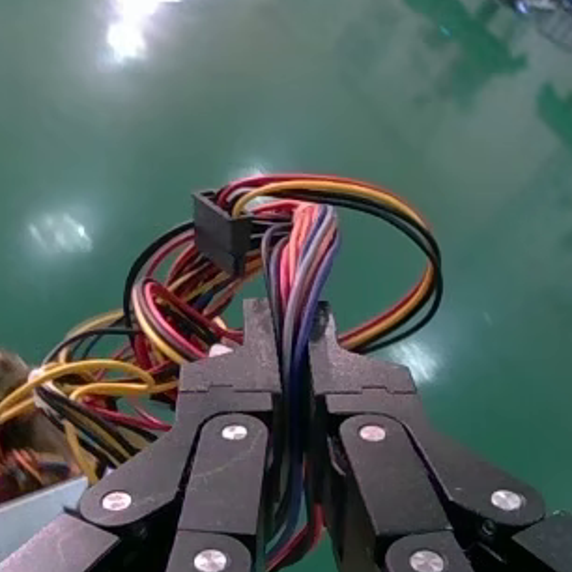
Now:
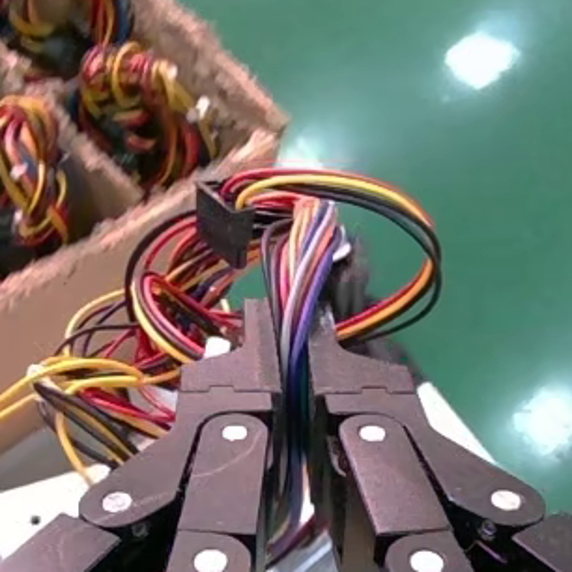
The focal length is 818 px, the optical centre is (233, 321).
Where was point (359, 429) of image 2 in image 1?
on the gripper
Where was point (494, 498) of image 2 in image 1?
on the gripper
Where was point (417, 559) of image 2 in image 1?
on the gripper
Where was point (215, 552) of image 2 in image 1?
on the gripper
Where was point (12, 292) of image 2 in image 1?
out of view
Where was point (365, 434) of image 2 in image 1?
on the gripper
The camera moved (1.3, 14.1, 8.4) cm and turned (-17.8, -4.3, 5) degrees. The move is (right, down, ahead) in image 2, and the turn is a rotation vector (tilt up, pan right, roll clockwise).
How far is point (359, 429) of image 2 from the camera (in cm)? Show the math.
Same point in image 1: it moves with the camera, so can't triangulate
Depth by eye ≈ 11.7 cm
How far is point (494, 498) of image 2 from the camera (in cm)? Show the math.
Same point in image 1: it moves with the camera, so can't triangulate
Depth by eye ≈ 10.1 cm
